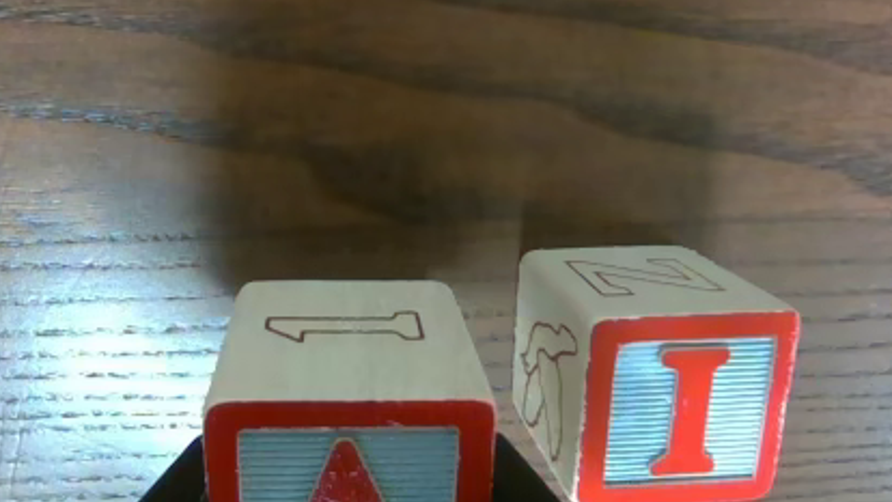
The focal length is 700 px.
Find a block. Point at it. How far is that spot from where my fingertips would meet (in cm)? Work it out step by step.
Where the fingertips would meet: at (337, 470), depth ~ 9.5 cm
Block: at (350, 408), depth ~ 7.3 cm
Ahead = object depth - fingertip depth = 7.3 - 9.5 = -2.2 cm
Right of the fingertips ~ 0.2 cm
Down from the fingertips ~ -1.4 cm
Distance = sqrt(ahead**2 + right**2 + down**2) = sqrt((-2.2)**2 + 0.2**2 + (-1.4)**2) = 2.6 cm
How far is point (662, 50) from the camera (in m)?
0.112
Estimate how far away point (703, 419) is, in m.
0.097
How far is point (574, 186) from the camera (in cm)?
11.7
